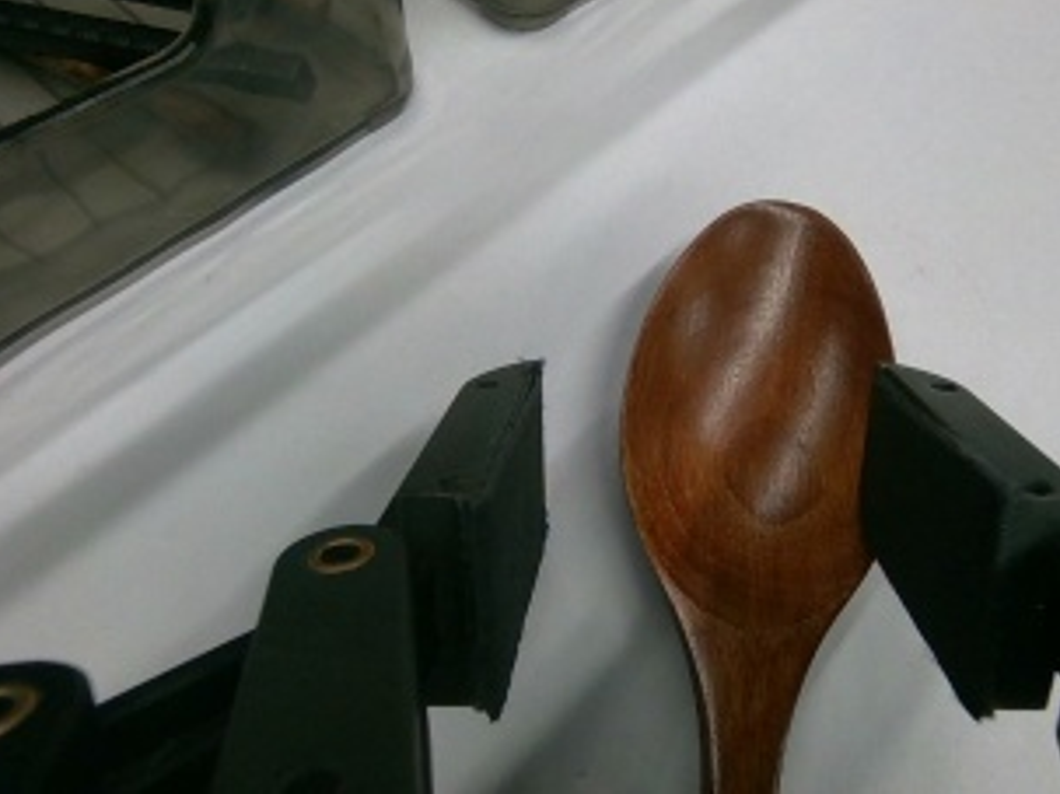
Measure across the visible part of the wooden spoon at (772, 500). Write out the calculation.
Actual span ≈ 2.8 cm
Endpoints: (628, 484), (854, 510)
Span in pixels = √((854 - 628)² + (510 - 484)²) = 227 px
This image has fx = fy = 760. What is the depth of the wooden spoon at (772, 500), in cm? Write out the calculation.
Distance = focal length · actual span / span in pixels = 760 · 2.8 / 227 = 9.4 cm
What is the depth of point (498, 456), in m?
0.076
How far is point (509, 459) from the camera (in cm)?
7.8
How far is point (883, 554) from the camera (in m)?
0.087
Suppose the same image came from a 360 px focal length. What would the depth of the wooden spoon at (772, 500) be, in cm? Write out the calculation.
Distance = focal length · actual span / span in pixels = 360 · 2.8 / 227 = 4.4 cm
